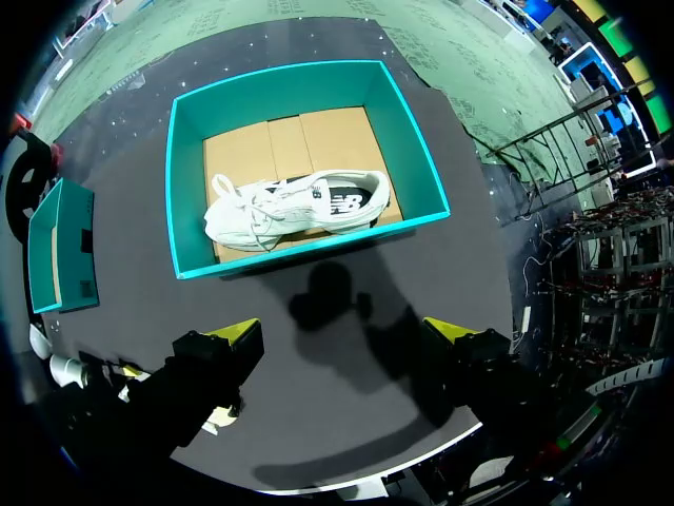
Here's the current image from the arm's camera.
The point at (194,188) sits 12.1 in from the camera.
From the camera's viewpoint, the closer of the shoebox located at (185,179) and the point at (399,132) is the shoebox located at (185,179).
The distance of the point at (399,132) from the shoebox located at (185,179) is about 13.8 in.
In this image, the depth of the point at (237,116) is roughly 13.5 in.
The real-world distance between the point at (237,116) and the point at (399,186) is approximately 13.3 in.
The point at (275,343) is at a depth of 14.0 in.
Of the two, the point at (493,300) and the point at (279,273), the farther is the point at (493,300).
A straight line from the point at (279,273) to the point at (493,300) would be 19.1 in long.
